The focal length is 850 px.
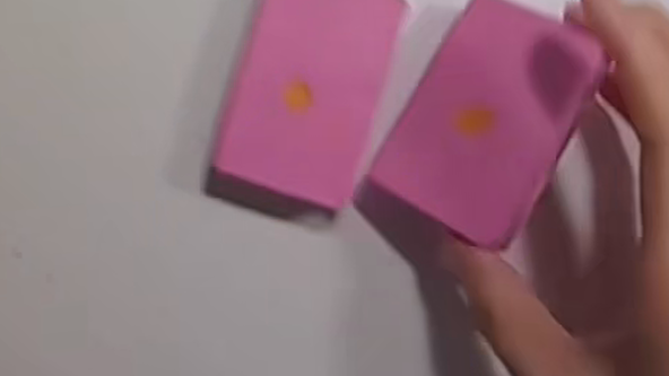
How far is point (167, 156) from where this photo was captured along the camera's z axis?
278 mm

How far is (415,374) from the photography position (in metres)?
0.28

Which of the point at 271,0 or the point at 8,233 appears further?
the point at 8,233

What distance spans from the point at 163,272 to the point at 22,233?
0.05 metres

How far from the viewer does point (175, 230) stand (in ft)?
0.92

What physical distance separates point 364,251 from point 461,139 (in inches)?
2.05

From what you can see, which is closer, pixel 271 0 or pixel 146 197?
pixel 271 0

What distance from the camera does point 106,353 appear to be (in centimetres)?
28.6

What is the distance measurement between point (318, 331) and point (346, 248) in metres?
0.03

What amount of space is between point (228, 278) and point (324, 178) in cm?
5.1

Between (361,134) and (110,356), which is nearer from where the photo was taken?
(361,134)

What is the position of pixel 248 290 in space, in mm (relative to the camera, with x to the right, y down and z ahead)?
(-28, 33, 280)

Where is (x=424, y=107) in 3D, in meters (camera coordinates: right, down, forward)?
(0.027, -0.024, 0.254)

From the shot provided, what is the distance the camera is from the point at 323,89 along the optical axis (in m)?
0.26

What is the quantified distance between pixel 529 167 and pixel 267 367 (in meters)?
0.11

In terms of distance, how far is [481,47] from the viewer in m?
0.25

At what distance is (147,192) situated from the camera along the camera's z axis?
0.28 metres

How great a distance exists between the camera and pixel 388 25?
0.848 feet

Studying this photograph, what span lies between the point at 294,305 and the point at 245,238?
0.087 ft

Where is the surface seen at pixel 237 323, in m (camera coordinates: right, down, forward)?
(-0.031, 0.043, 0.282)

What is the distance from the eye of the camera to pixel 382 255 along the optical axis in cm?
27.7
